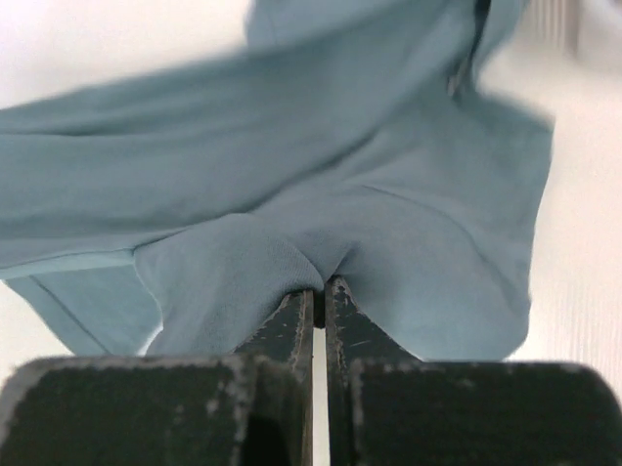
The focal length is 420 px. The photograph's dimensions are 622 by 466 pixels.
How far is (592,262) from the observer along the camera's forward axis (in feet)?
1.060

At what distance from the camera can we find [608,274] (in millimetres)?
319

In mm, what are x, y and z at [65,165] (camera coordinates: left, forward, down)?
(219, 379, -60)

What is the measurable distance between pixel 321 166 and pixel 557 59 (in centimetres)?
22.4

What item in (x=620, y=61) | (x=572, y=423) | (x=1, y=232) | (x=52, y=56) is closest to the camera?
(x=572, y=423)

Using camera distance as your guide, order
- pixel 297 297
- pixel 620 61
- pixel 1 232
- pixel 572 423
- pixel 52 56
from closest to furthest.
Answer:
pixel 572 423, pixel 297 297, pixel 620 61, pixel 1 232, pixel 52 56

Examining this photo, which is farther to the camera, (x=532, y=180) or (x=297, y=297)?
(x=532, y=180)

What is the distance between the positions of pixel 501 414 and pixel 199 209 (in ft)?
1.128

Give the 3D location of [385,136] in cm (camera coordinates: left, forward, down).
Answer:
(-6.2, 34.8, -8.0)

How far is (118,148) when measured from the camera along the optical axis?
38.2 cm

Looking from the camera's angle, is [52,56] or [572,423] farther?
[52,56]

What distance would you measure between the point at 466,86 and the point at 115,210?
316mm

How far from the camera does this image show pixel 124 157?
379mm

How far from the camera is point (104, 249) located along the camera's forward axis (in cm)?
35.1

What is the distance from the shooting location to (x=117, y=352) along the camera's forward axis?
0.376 metres

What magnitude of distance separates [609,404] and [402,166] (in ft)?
1.034

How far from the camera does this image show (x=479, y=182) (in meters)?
0.334

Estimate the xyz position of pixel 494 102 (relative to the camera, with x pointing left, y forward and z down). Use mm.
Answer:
(-153, 346, -109)

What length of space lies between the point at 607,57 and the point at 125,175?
1.342 feet

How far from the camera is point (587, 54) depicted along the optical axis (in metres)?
0.330

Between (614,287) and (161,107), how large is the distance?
411mm

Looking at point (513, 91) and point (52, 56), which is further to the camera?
point (52, 56)

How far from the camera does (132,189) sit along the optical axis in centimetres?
36.8
